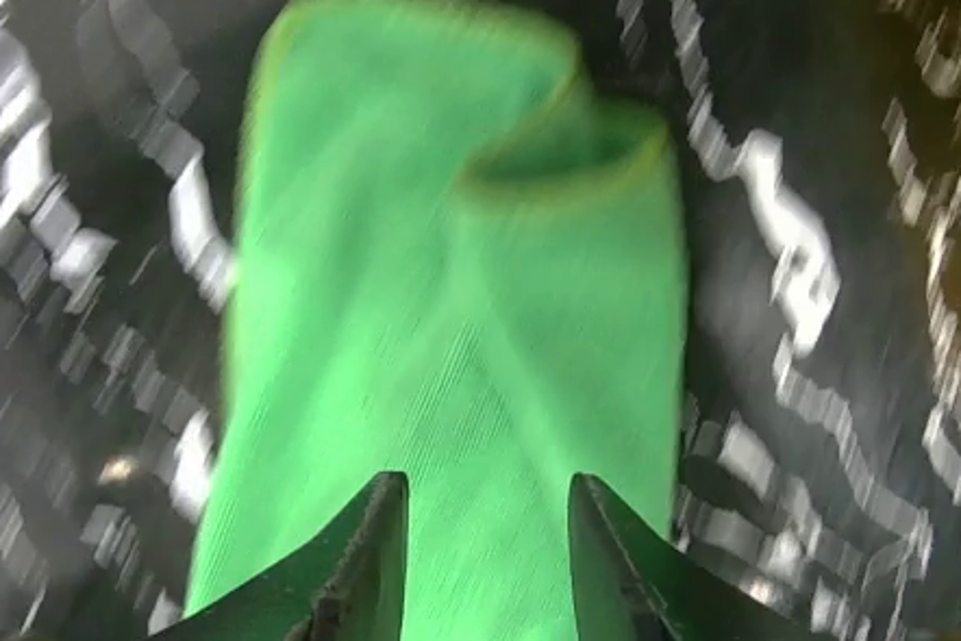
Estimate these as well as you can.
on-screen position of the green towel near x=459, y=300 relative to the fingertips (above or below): Above.
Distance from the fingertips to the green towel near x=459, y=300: 7.9 centimeters.
